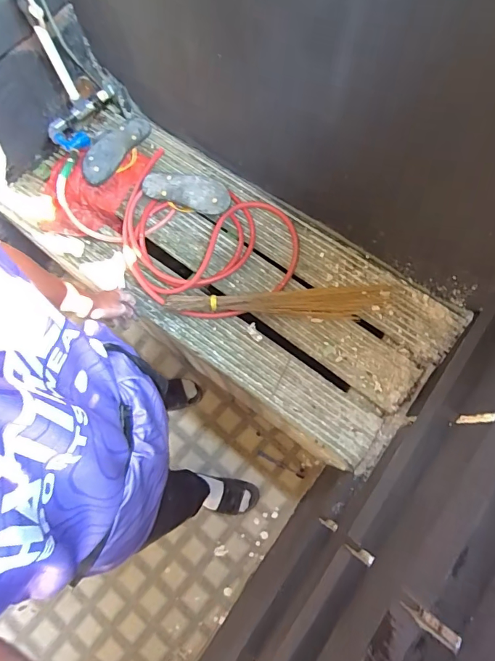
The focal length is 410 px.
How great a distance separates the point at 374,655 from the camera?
0.451 m

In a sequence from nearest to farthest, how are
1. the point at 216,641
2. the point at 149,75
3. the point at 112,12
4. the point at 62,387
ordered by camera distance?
1. the point at 62,387
2. the point at 112,12
3. the point at 149,75
4. the point at 216,641

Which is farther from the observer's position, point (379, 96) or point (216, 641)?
point (216, 641)

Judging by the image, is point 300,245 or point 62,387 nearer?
point 62,387

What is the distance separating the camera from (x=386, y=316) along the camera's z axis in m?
1.043

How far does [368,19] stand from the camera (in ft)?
1.927

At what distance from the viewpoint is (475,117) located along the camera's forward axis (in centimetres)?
64.5

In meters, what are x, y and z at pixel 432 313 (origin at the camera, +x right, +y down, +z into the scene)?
(0.467, -0.043, 1.034)

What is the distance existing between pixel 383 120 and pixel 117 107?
0.814 meters

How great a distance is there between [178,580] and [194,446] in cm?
43.7

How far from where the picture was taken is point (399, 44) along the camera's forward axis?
23.47 inches

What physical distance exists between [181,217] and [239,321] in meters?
0.340

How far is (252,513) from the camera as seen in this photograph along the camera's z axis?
4.789 ft

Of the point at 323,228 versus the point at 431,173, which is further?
the point at 323,228

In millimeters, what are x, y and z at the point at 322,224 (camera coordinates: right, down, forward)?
(200, -281, 1087)

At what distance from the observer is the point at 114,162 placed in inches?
44.92

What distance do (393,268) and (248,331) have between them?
410 mm

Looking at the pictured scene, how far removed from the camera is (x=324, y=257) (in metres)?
1.088

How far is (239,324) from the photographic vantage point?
1.067 m

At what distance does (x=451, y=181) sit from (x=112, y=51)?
2.845 feet

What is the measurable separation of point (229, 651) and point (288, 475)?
565mm

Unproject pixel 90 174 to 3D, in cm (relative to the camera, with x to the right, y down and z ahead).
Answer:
(-43.4, -43.3, 115.0)

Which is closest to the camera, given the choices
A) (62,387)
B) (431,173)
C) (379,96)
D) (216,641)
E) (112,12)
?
(62,387)
